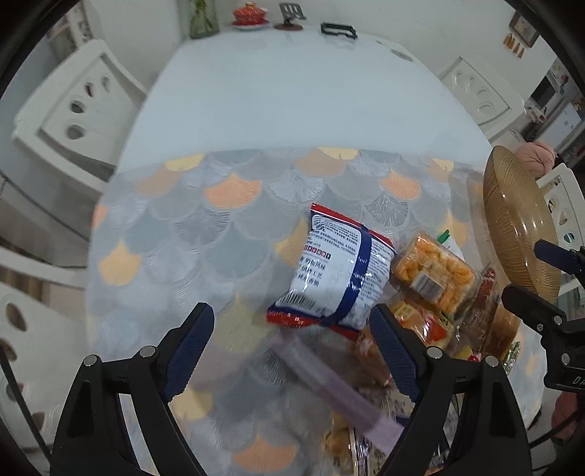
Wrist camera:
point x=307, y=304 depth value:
15 cm.
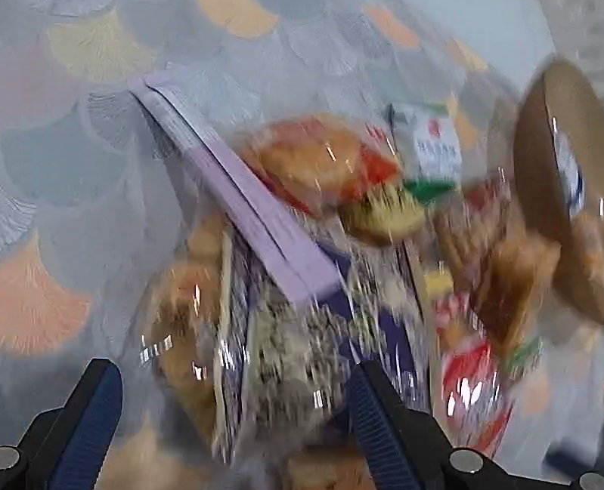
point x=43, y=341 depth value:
16 cm.
